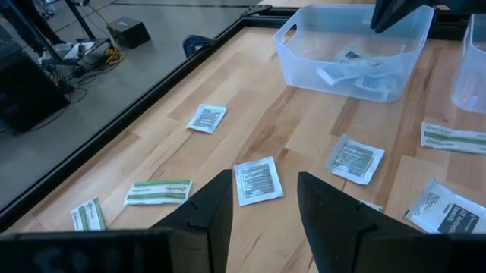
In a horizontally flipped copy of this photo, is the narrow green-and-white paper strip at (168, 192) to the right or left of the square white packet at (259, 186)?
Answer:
right
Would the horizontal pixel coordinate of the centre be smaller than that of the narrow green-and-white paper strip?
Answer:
no
